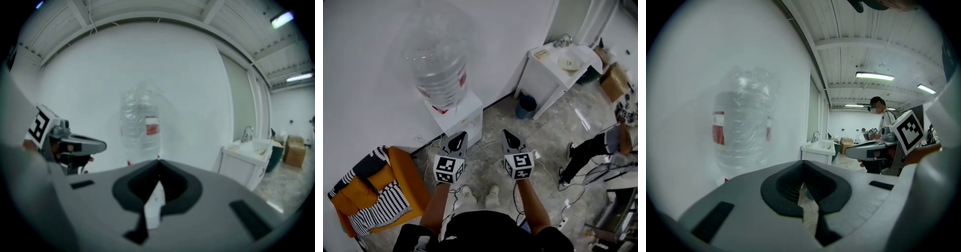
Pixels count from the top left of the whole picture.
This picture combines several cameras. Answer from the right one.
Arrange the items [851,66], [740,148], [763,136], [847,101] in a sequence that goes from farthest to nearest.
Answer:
[847,101] > [851,66] > [763,136] > [740,148]

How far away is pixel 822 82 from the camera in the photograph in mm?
2460

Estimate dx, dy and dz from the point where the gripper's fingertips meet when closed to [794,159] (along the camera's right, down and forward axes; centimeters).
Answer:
(-12.4, 43.2, 85.3)

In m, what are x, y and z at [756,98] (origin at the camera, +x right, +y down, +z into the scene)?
(-0.156, -0.089, 0.220)

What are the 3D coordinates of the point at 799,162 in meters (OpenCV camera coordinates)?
(-0.004, 0.053, 0.098)

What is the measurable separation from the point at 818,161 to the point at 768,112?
1.052 metres

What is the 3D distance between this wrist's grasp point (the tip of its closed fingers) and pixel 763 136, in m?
0.209

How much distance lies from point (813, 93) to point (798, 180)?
2434 millimetres

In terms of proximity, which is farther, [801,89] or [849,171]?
[801,89]

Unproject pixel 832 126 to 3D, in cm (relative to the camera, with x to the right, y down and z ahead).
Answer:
(224.7, 9.0, 524.9)

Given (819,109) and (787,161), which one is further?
(819,109)

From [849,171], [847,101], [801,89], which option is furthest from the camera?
[847,101]

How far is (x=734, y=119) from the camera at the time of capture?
0.553ft

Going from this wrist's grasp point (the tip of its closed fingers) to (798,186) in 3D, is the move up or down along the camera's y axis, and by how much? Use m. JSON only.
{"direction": "down", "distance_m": 0.031}

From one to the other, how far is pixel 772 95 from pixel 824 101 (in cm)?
387.9

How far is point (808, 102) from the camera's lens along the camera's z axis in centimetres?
132.5

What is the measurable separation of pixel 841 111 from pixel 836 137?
1.923 metres

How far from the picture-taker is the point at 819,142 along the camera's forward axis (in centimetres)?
169.4

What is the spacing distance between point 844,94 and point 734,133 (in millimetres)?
4355

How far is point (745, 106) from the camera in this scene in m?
0.193

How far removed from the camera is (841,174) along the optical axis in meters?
0.063

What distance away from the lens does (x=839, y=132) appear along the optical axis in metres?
5.045

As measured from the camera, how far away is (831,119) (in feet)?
17.333

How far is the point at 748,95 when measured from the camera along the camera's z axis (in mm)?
196

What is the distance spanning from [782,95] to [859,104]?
16.565 feet

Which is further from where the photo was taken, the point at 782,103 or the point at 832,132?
the point at 832,132

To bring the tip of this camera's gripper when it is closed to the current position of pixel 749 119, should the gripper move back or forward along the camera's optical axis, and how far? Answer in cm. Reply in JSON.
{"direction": "forward", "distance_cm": 9.5}
